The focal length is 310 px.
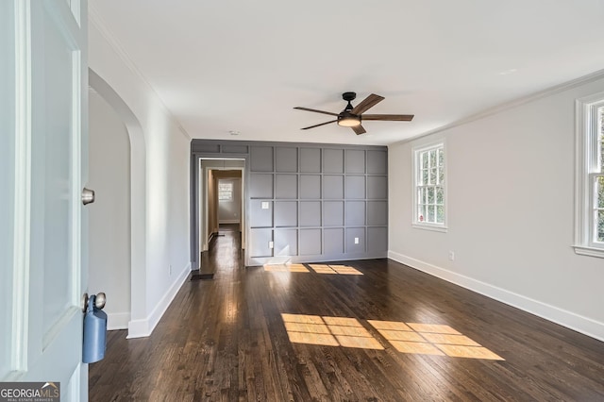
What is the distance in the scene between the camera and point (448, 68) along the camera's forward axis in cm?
259

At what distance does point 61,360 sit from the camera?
2.39 feet

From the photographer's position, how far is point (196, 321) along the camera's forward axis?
3150 millimetres

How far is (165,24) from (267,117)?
219 centimetres

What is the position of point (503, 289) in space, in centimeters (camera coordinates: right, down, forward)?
(244, 107, 370)

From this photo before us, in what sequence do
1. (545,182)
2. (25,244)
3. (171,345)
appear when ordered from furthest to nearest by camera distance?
(545,182)
(171,345)
(25,244)

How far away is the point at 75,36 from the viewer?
34.6 inches

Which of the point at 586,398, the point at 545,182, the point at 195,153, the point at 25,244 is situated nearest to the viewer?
the point at 25,244

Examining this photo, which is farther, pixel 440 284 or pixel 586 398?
pixel 440 284

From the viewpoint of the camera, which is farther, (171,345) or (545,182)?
(545,182)

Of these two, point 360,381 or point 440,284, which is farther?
point 440,284

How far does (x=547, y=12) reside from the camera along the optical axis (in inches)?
72.4

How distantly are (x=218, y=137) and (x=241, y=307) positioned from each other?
312 cm

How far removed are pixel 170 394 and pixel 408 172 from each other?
500 centimetres

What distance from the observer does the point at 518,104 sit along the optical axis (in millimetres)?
3439

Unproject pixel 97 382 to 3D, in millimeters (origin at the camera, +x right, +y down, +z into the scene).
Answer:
(-1418, 1261, 2119)

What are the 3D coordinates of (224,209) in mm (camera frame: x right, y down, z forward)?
(-3525, 363, 13820)

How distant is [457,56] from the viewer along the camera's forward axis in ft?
7.79

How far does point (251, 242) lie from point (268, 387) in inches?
150

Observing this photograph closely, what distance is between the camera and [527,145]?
3385 millimetres

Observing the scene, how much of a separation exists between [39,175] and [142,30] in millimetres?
1822

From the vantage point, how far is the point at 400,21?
191 centimetres

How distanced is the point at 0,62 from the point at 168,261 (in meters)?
3.53
